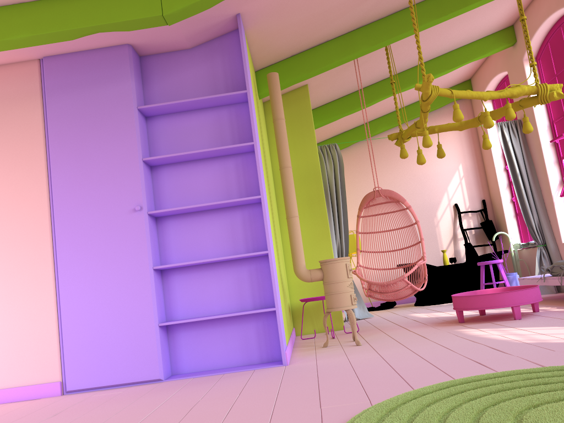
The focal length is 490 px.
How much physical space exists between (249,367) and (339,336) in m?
1.71

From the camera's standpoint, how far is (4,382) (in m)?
4.02

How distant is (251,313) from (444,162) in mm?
6626

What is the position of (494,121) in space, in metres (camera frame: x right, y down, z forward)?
(3.98, -1.78, 9.14)

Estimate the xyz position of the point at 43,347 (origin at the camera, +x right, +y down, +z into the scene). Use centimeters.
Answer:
(-198, 108, 404)

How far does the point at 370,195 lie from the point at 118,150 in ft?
9.71

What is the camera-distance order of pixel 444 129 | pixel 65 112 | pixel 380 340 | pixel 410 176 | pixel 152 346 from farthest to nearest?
pixel 410 176 > pixel 444 129 > pixel 380 340 > pixel 65 112 > pixel 152 346

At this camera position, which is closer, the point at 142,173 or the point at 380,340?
the point at 142,173

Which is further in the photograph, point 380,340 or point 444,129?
point 444,129

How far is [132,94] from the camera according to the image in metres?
4.28

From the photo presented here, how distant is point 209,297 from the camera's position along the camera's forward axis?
168 inches

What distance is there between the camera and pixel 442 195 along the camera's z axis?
373 inches

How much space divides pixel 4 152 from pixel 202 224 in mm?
1844

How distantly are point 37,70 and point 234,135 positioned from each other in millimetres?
1857

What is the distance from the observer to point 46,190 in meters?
4.22

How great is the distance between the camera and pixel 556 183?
7162 millimetres

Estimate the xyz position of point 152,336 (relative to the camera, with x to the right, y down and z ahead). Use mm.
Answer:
(-1057, 976, 3982)

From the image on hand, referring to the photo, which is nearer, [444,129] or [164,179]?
[164,179]

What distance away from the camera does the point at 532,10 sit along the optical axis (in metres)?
6.96

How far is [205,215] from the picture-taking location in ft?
14.3

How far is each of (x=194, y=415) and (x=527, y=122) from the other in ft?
14.2

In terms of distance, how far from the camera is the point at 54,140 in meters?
4.26

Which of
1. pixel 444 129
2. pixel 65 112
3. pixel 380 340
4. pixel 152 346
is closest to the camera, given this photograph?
pixel 152 346
